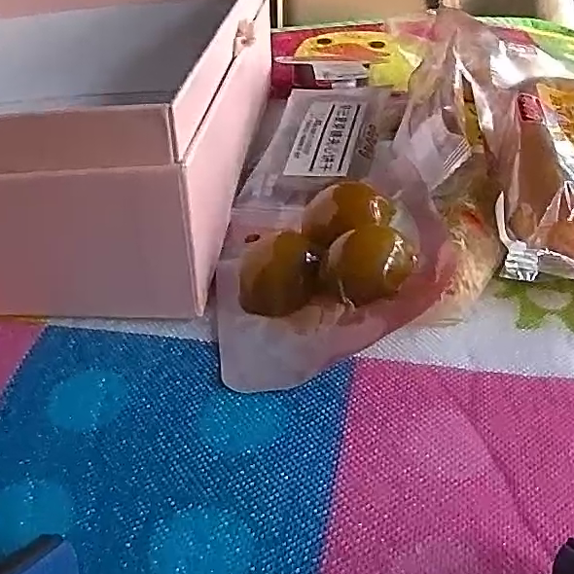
the round pastry at pixel 279,268 real width (mm):
24
closest between the round pastry at pixel 279,268 and the pink cardboard box at pixel 41,149:
pink cardboard box
